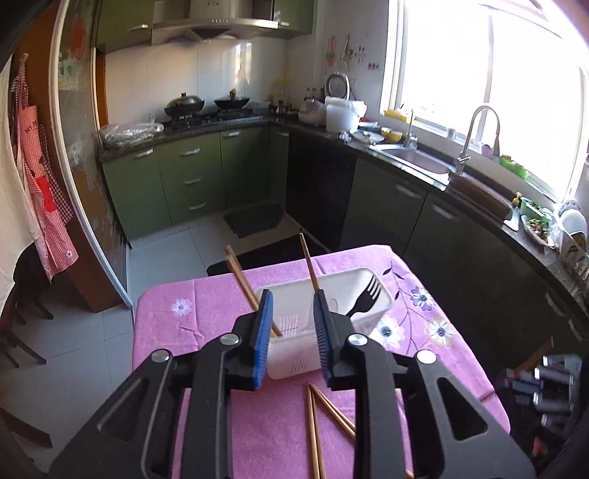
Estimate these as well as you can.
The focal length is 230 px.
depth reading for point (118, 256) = 1.157 metres
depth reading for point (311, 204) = 1.501 metres
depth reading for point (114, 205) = 1.235 metres
